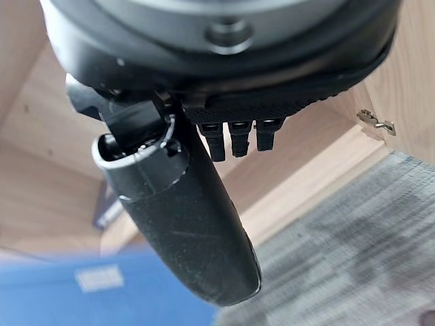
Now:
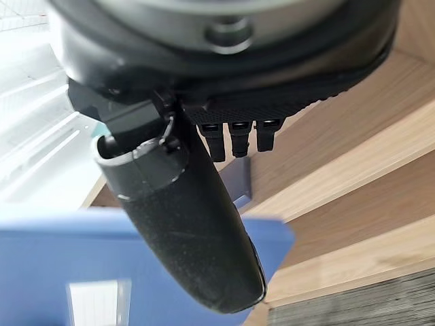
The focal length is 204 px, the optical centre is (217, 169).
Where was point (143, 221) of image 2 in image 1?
on the gripper
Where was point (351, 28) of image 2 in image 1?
on the gripper
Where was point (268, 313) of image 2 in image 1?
hidden
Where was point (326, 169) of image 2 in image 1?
hidden
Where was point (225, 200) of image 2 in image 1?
on the gripper
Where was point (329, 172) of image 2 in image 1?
hidden
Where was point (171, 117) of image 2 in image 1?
on the gripper
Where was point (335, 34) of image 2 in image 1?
on the gripper
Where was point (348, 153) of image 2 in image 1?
hidden
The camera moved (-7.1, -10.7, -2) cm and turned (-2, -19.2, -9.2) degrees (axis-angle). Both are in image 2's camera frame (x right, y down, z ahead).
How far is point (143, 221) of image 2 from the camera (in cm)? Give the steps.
Same point in image 1: it moves with the camera, so can't triangulate
Depth by eye ≈ 6.1 cm
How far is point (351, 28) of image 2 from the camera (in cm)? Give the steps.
Same point in image 1: it moves with the camera, so can't triangulate
Depth by eye ≈ 4.2 cm
